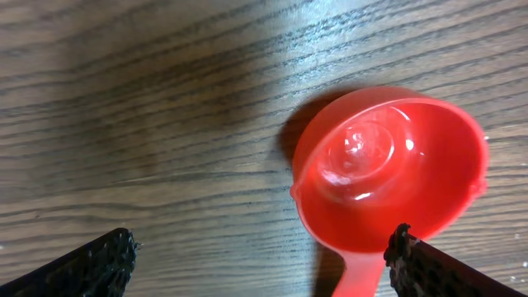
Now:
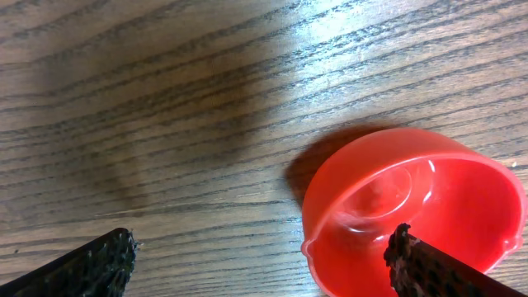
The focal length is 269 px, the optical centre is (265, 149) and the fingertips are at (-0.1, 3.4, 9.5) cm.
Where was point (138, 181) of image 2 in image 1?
[147, 151]
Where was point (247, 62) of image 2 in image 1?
[245, 42]
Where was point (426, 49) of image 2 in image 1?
[404, 32]
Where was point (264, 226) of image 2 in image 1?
[261, 195]
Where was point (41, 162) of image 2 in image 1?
[61, 133]
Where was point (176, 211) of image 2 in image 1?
[181, 180]
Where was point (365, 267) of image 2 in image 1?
[352, 222]
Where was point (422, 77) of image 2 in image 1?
[400, 57]
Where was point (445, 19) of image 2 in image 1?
[420, 4]
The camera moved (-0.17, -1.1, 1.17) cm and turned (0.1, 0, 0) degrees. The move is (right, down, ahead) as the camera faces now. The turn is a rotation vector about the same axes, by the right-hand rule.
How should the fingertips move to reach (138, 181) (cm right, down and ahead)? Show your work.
Same point in image 1: (147, 151)
Lens distortion: small
Corrected for the turn = (147, 151) rotated by (-0.1, 0, 0) degrees = (147, 151)
Shift in y = 151 - 181 = -30 px
Pixels from centre = 151 - 149 = 2 px
Depth = (focal length * move down - pixels from centre * move ahead) / shift = (269 * (-1.1) - 2 * 1.17) / (-30) = (-295.9 - 2.34) / (-30) = -298.24 / (-30) = 9.9 cm
Right of the camera = (x - centre x) * depth / focal length = (138 - 265) * 9.9 / 269 = -4.7 cm
Down from the camera = (y - centre y) * depth / focal length = (181 - 149) * 9.9 / 269 = 1.2 cm
From the fingertips = (right, down, depth) - fingertips = (-4.7, 1.2, 9.9) - (-0.1, 3.4, 9.5) = (-4.6, -2.2, 0.4) cm
Would closing now pinch that exact spot? maybe
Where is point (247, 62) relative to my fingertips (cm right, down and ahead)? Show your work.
Same point in image 1: (245, 42)
Lens distortion: small
Corrected for the turn = (245, 42) rotated by (-0.1, 0, 0) degrees = (245, 43)
Shift in y = 43 - 62 = -19 px
Pixels from centre = 43 - 149 = -106 px
Depth = (focal length * move down - pixels from centre * move ahead) / shift = (269 * (-1.1) - (-106) * 1.17) / (-19) = (-295.9 - (-124.02)) / (-19) = -171.88 / (-19) = 9.0 cm
Right of the camera = (x - centre x) * depth / focal length = (247 - 265) * 9.0 / 269 = -0.6 cm
Down from the camera = (y - centre y) * depth / focal length = (62 - 149) * 9.0 / 269 = -2.9 cm
From the fingertips = (right, down, depth) - fingertips = (-0.6, -2.9, 9.0) - (-0.1, 3.4, 9.5) = (-0.5, -6.3, -0.5) cm
Would closing now pinch that exact spot? no
